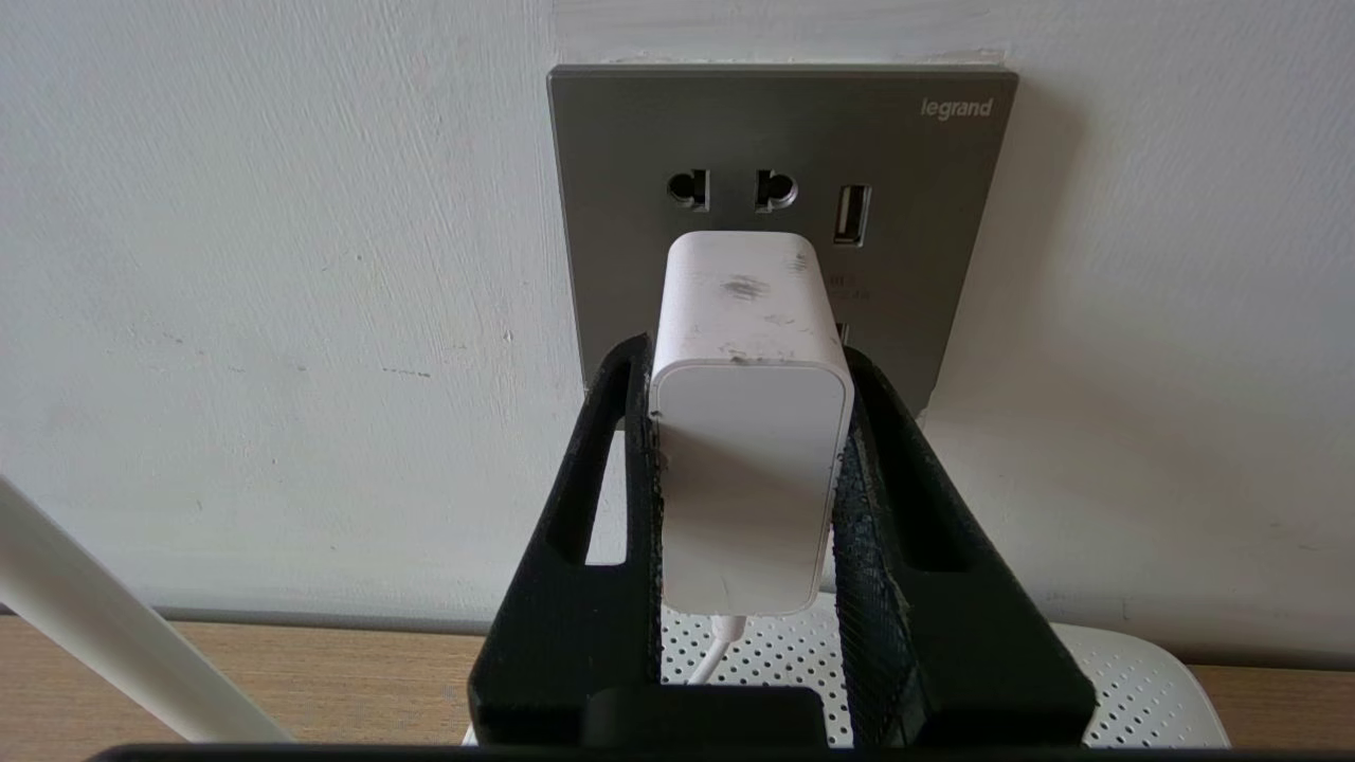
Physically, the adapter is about 72 mm in length.
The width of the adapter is 28 mm.
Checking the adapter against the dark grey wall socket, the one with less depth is the adapter.
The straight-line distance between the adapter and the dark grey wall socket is 58 mm.
